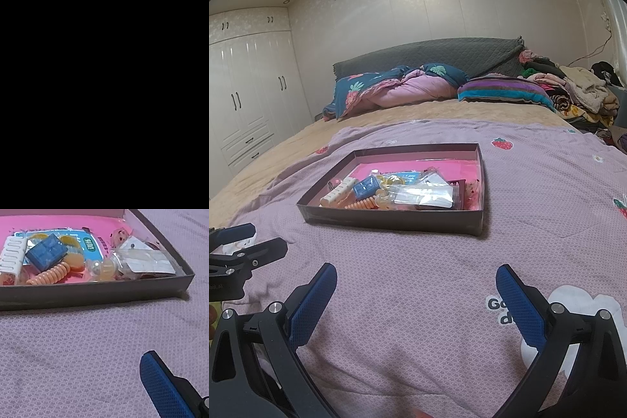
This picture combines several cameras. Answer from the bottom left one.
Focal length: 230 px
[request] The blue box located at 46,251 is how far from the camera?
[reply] Roughly 25.4 centimeters.
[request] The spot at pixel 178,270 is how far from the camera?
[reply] Roughly 31.8 centimeters.
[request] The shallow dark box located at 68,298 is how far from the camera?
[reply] Roughly 23.5 centimeters.
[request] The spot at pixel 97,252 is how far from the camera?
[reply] Roughly 32.9 centimeters.
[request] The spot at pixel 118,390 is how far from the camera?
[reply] Roughly 20.1 centimeters.
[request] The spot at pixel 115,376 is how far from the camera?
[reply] Roughly 20.9 centimeters.
